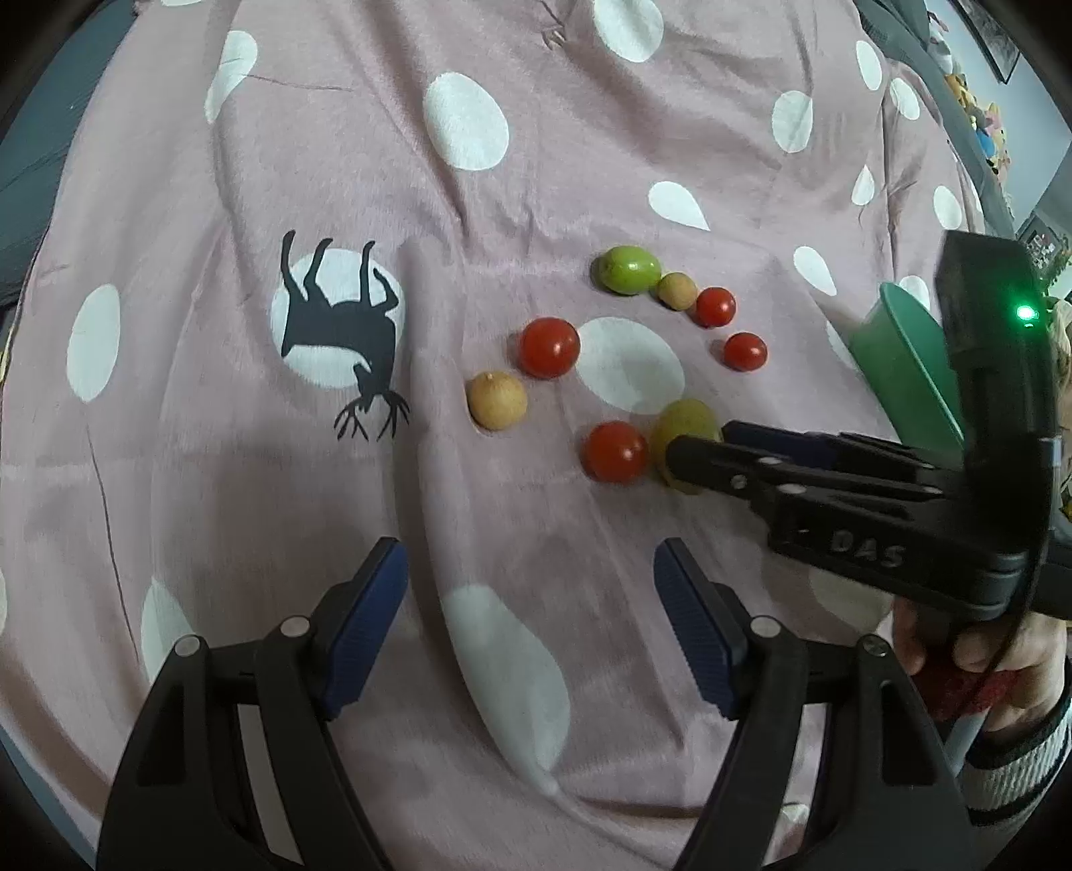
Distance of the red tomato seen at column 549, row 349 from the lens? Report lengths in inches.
7.6
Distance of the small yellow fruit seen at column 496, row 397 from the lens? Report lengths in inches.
6.9
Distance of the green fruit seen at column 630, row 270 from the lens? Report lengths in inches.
9.4
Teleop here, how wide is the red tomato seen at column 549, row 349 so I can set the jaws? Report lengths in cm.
3.0
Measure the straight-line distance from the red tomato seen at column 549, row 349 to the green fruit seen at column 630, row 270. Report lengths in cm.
9.5
